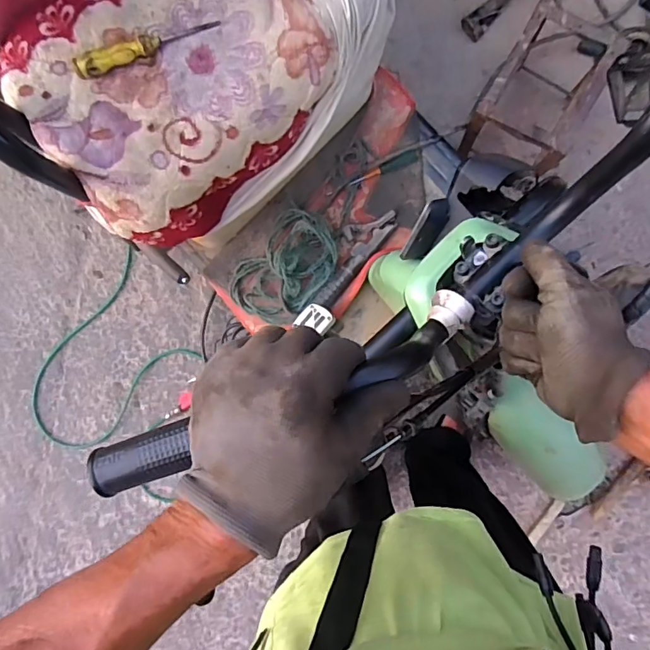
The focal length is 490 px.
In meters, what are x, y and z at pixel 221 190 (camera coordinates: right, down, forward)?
(-0.162, -0.210, 0.773)

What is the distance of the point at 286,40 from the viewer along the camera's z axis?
0.674m

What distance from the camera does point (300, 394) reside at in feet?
0.853

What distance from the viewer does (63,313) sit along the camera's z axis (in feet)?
4.708

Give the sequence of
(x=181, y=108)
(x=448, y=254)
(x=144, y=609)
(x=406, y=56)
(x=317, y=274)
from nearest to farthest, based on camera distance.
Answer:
(x=144, y=609) → (x=448, y=254) → (x=181, y=108) → (x=317, y=274) → (x=406, y=56)

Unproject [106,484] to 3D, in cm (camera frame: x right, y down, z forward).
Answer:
(-14.7, 10.8, 33.2)

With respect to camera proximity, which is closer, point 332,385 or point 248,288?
point 332,385

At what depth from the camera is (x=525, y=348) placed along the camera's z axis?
0.366 meters

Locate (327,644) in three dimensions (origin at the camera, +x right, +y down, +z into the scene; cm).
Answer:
(0.2, 25.2, 38.8)

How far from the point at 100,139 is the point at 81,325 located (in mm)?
887

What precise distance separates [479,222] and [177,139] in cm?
42.8

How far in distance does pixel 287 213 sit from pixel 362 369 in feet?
2.557

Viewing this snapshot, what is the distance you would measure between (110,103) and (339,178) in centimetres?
49.3

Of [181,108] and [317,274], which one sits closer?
[181,108]

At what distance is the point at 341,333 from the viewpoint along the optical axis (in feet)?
3.521

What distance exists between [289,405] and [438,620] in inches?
9.32

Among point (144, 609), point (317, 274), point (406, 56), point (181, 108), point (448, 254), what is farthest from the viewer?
point (406, 56)

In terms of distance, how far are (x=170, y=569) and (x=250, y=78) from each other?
63.1cm

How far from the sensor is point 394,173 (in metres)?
1.060

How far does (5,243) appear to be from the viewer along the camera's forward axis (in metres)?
1.459

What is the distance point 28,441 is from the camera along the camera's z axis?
4.684 feet

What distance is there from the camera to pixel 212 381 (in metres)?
0.287

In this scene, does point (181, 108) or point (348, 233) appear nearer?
point (181, 108)
